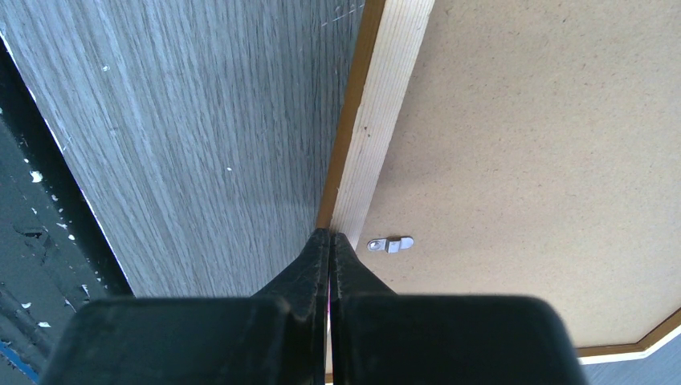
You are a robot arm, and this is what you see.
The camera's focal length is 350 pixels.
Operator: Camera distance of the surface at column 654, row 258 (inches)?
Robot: About 9 inches.
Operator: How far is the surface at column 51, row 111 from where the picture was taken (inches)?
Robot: Looks like 5 inches.
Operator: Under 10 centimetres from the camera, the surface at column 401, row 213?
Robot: no
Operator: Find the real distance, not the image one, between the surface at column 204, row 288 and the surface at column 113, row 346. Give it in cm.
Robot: Somewhere around 16 centimetres.
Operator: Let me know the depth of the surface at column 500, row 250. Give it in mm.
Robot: The camera is 193 millimetres from the surface at column 500, row 250.
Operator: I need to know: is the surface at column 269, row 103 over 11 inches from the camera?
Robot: no
